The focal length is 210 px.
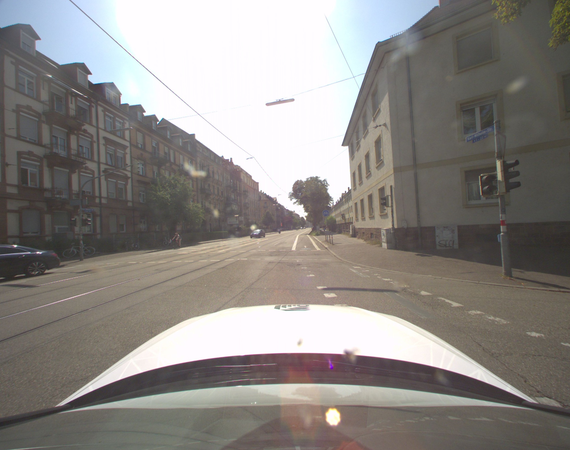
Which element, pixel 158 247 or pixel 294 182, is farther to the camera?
pixel 294 182

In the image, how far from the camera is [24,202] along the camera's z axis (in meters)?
16.3

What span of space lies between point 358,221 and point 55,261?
20066 mm

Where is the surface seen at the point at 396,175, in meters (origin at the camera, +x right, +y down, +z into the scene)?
(5.45, -2.43, 10.77)

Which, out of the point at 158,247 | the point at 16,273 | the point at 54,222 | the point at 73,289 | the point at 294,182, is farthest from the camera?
the point at 294,182

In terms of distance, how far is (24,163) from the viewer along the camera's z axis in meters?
16.5

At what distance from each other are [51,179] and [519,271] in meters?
29.7

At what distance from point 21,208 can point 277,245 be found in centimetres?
1968

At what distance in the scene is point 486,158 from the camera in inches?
361

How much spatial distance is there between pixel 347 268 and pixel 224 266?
5.00 meters

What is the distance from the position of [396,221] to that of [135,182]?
97.6ft

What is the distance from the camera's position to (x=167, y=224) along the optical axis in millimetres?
26109

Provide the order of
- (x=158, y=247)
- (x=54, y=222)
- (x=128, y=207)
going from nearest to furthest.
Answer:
(x=54, y=222), (x=158, y=247), (x=128, y=207)

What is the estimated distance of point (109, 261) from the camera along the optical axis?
47.6 ft

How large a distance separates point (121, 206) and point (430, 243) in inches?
1172

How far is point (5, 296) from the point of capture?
20.3 ft

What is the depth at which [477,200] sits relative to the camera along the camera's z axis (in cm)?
949

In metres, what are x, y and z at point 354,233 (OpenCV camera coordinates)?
(6.83, 1.03, 22.14)

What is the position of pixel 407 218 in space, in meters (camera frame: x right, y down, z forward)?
(5.88, -0.25, 10.61)

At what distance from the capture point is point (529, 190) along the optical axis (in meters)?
8.56

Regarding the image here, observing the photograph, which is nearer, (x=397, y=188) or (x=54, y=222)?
(x=397, y=188)

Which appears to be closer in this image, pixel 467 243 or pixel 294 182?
pixel 467 243

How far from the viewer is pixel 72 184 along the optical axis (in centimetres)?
1969
